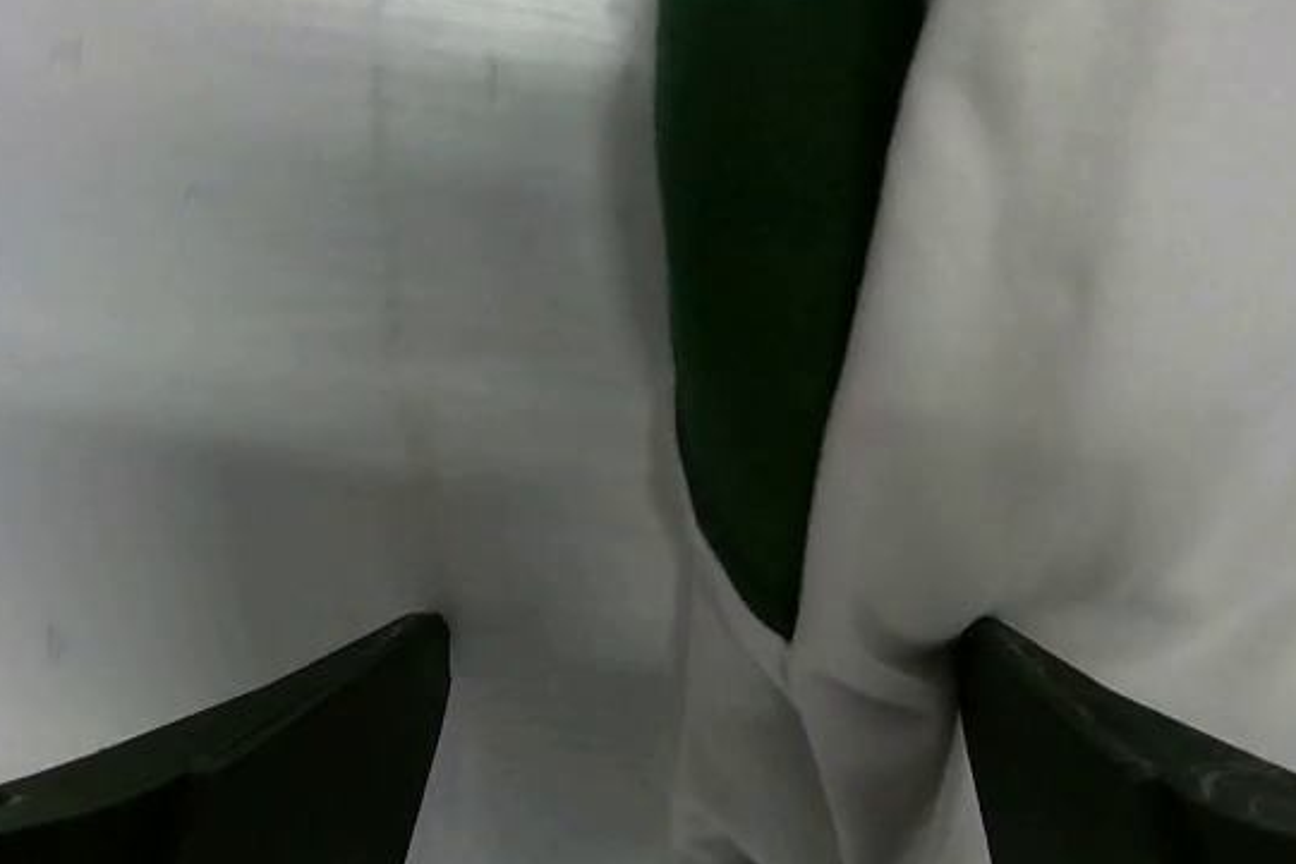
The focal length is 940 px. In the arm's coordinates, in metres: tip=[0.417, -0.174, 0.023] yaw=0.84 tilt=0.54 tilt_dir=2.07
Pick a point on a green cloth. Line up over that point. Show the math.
Green cloth: pixel (784, 44)
Going straight down, the gripper lands at: (692, 623)
Offset right in the image ~ 0.010 m
Offset up in the image ~ 0.084 m
Image right, in the arm's axes = (cos(yaw), sin(yaw)) = (cos(0.84), sin(0.84)) = (0.667, 0.745)
Image up, in the arm's axes = (-sin(yaw), cos(yaw)) = (-0.745, 0.667)
Move = offset right * image right + offset up * image up = 0.010 * (0.667, 0.745) + 0.084 * (-0.745, 0.667) = (-0.056, 0.063) m
Target = tip + move = (0.417, -0.174) + (-0.056, 0.063) = (0.361, -0.111) m
Distance to move = sqrt((-0.056)**2 + 0.063**2) = 0.084 m
Already lined up (within 0.02 m)? 0.084 >= 0.02, so no
